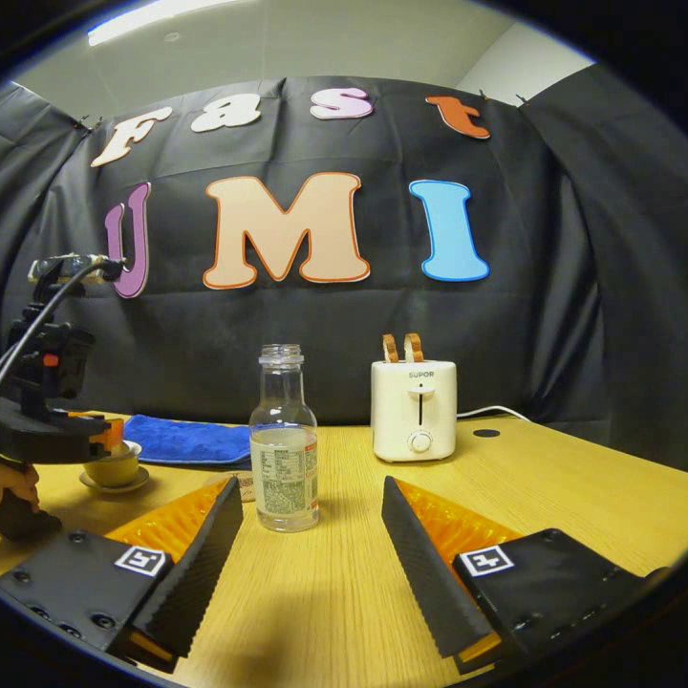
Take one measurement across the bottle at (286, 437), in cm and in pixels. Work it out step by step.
Physical span: about 6.0 cm
Endpoints: (250, 438), (317, 437)
Span in pixels = sqrt((317 - 250)^2 + (438 - 437)^2) = 67 px
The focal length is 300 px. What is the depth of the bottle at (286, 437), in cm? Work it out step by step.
Distance from the camera = focal length * physical span / span in pixels = 300 * 6.0 / 67 = 26.9 cm
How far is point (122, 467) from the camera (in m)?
0.277
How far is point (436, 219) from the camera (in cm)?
62.6
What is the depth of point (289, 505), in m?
0.253
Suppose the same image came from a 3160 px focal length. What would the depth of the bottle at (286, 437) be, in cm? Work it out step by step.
Distance from the camera = focal length * physical span / span in pixels = 3160 * 6.0 / 67 = 283.0 cm
